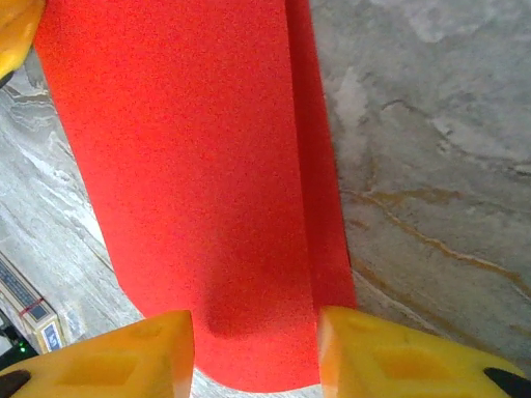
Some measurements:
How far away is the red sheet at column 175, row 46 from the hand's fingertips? 6.5 cm.
